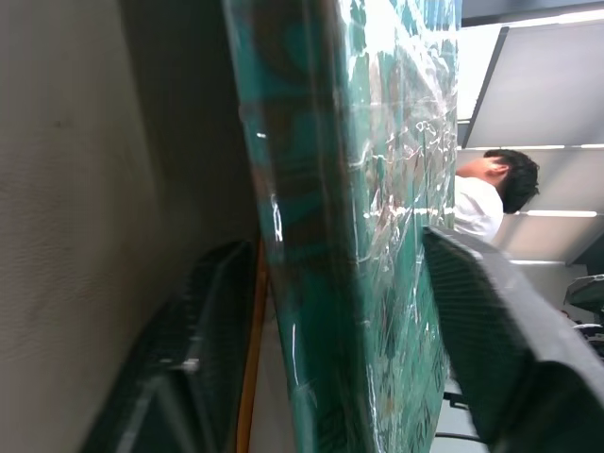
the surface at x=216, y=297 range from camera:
0.075 m
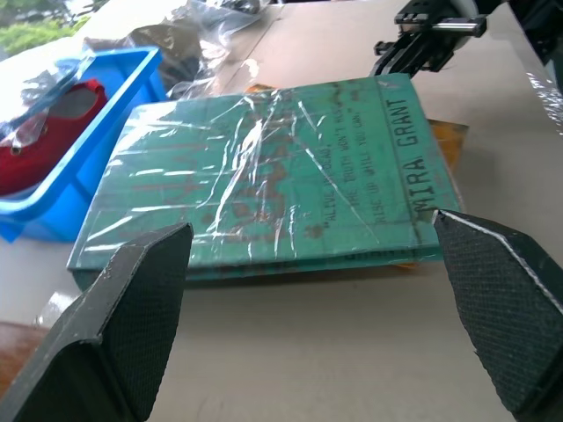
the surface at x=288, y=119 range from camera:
0.286 m
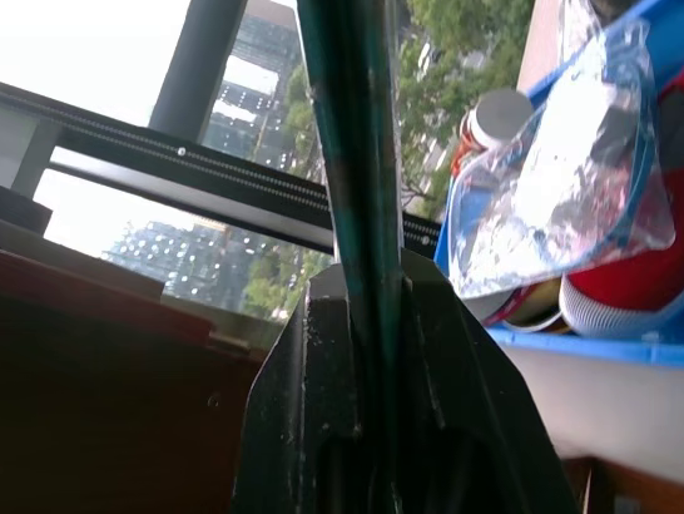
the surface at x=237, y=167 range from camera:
0.958 m
